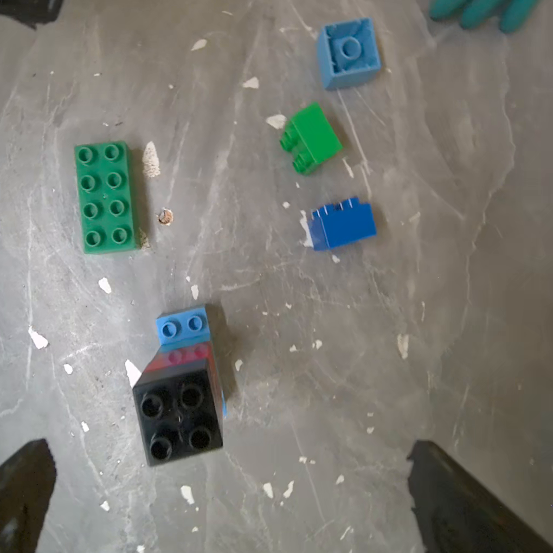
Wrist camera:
With pixel x increasing to the right, is the image centre's x minus the green square brick @ (101, 161)'s x-coordinate positive or negative?
Positive

Which side of the green square brick @ (101, 161) is the blue square brick @ (184, 328) on, right or left?
Right

To move the blue square brick @ (184, 328) farther from the middle of the picture, which way would it have to go, left or right?
Left

Would the green square brick @ (101, 161) have a bigger row number than the blue square brick @ (184, 328) in an image array where row 0 is the top?
No

